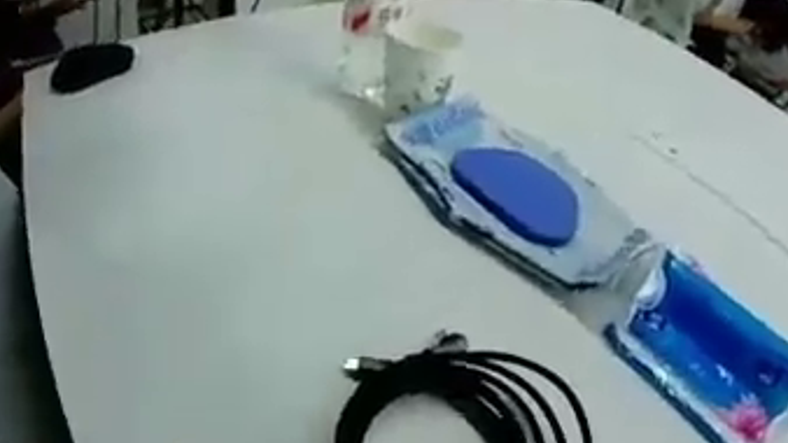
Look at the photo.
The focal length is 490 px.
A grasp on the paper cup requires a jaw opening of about 0.061 m.
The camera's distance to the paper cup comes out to 0.402 m.
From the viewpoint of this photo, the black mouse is 0.401 m away.
